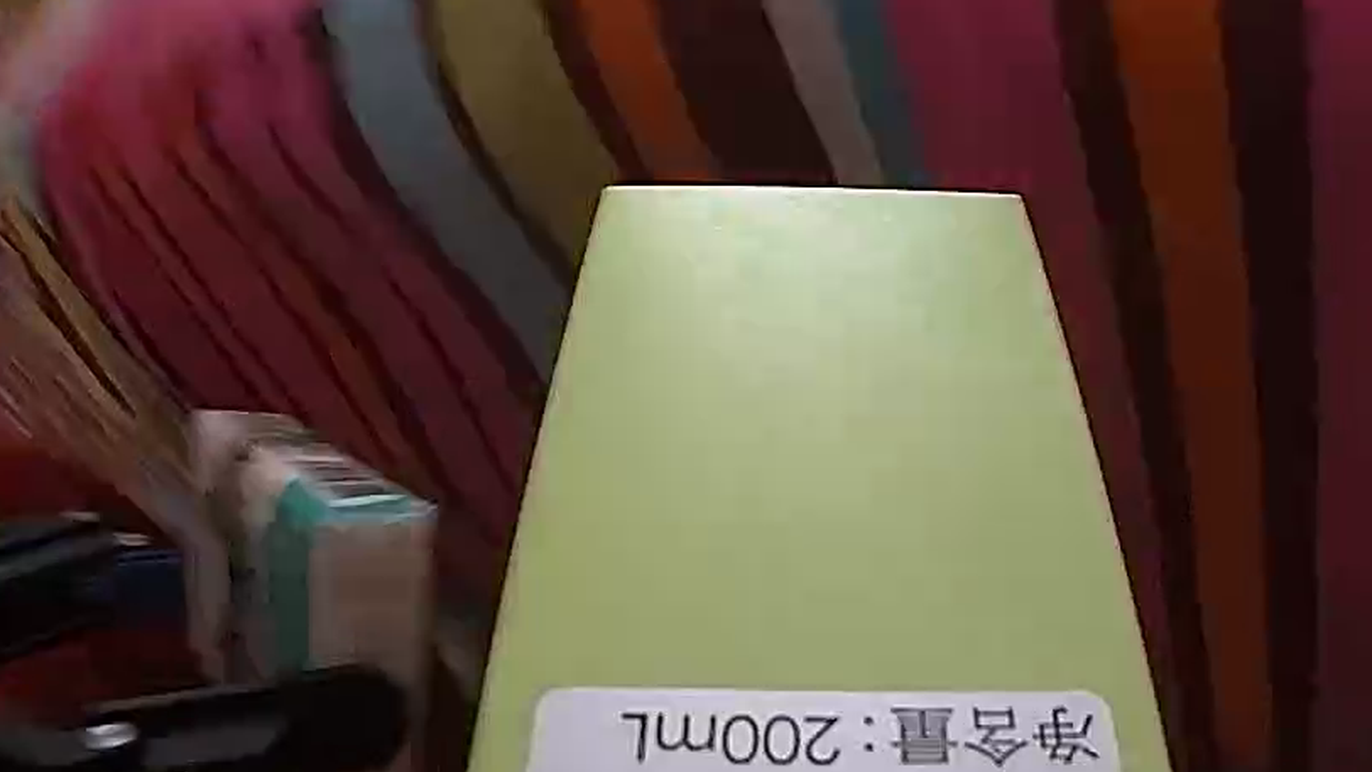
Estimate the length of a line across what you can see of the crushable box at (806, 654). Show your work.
Physical size ≈ 5.2 cm
Edges: (490, 654), (1143, 654)
Size in the image = 1143 − 490 = 653 px
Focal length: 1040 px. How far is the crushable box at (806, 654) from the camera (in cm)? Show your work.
Distance from the camera = focal length × physical size / size in the image = 1040 × 5.2 / 653 = 8.3 cm
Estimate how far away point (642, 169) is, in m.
0.150
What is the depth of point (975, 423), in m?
0.095
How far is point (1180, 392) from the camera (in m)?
0.144
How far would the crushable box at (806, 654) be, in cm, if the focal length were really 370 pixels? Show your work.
Distance from the camera = focal length × physical size / size in the image = 370 × 5.2 / 653 = 2.9 cm
